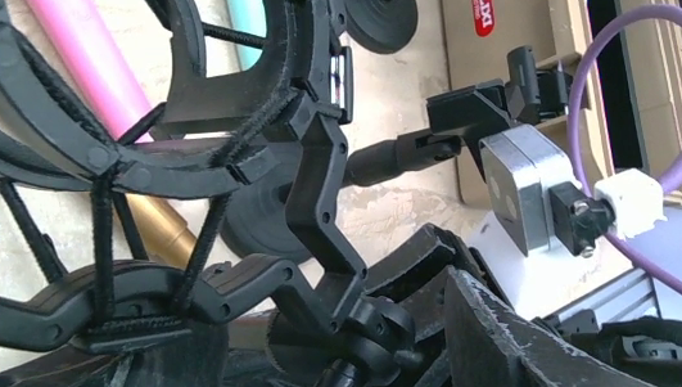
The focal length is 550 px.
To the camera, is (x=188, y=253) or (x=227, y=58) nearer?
(x=188, y=253)

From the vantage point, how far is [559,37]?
18.29 inches

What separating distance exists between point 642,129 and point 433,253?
497mm

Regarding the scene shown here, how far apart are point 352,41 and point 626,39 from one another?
34.7cm

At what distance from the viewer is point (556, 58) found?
46.4 cm

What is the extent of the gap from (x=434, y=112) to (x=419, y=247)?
0.06 m

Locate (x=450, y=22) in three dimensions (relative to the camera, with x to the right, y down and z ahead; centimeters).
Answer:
(12.2, -19.1, 60.6)

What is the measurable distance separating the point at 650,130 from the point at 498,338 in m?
0.62

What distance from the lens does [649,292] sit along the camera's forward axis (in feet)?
2.69

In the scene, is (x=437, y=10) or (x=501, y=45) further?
(x=437, y=10)

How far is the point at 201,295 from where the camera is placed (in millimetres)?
119

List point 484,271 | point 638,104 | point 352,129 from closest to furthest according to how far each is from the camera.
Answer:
point 484,271
point 352,129
point 638,104

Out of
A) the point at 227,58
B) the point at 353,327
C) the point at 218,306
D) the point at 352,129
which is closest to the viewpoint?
the point at 218,306

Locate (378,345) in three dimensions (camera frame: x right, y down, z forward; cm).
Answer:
(1.4, 5.6, 20.4)

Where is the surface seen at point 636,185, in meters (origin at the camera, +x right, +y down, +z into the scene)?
(0.105, -0.003, 0.190)

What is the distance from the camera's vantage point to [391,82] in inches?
21.82

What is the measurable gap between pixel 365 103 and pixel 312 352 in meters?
0.36

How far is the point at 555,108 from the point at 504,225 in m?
0.27

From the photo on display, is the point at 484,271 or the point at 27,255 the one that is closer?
the point at 484,271

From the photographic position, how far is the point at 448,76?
0.61 m

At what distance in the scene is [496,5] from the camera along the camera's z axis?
21.72 inches

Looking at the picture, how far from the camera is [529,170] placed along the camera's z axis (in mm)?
203

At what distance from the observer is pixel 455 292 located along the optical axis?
0.401 feet
